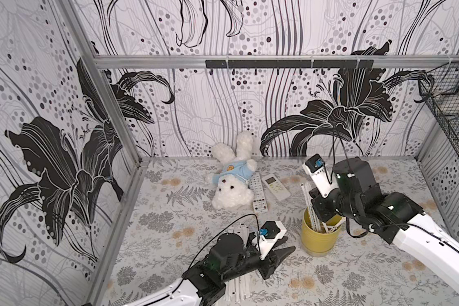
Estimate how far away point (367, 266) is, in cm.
93.7
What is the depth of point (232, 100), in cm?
107.4
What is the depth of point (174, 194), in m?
1.127
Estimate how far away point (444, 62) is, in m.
0.946
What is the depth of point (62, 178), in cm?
82.3
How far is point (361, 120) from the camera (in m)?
1.154
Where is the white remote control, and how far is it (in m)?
(258, 200), 1.080 m
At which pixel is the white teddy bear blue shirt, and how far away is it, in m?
(233, 190), 1.022 m
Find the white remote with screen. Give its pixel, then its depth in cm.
(273, 185), 113.4 cm
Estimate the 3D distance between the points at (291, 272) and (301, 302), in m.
0.095
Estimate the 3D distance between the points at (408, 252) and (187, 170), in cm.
90.3
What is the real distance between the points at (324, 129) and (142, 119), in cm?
69.9
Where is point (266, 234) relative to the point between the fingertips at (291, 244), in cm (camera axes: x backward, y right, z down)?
11.4, -6.5, -4.3
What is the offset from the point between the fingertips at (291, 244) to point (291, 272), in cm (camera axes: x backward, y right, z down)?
-16.4, 1.4, 12.1
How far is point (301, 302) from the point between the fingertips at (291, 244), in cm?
22.1
